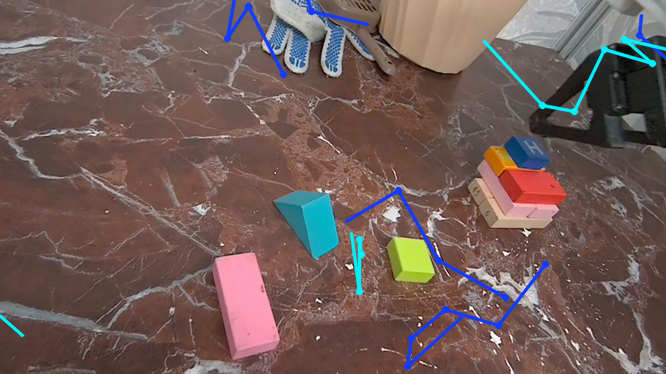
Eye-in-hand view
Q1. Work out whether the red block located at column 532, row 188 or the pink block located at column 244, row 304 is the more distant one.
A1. the red block

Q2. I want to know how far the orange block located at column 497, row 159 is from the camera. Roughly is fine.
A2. 16 inches

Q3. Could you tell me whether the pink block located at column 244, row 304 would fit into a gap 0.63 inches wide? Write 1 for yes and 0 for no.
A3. 0

